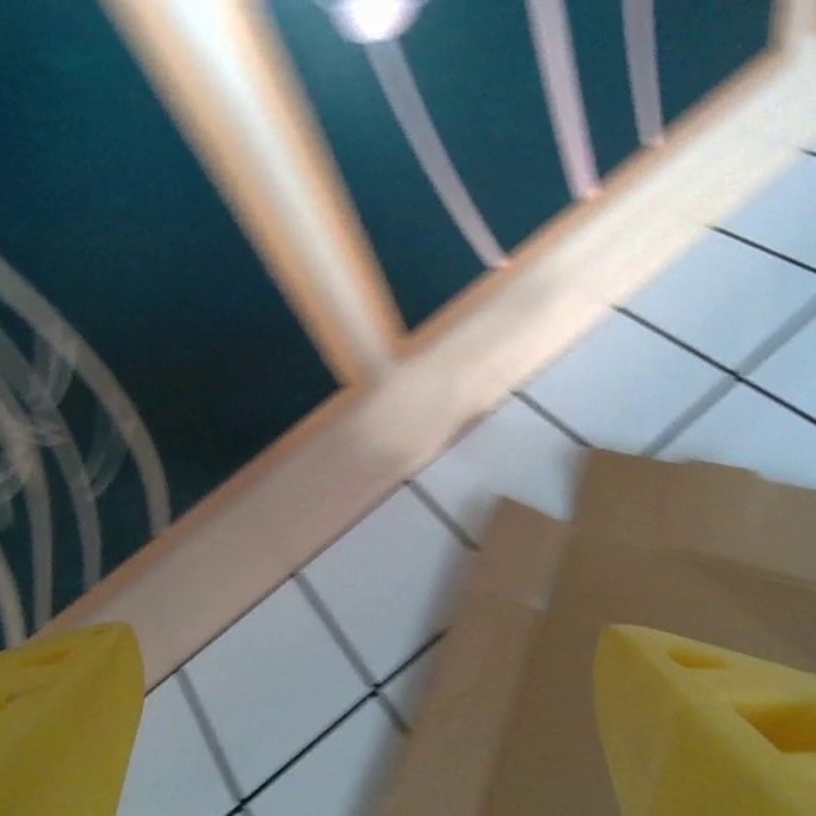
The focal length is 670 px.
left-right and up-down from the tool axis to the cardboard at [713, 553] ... right 0.196m / down 0.164m
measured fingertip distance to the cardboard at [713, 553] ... 0.345m
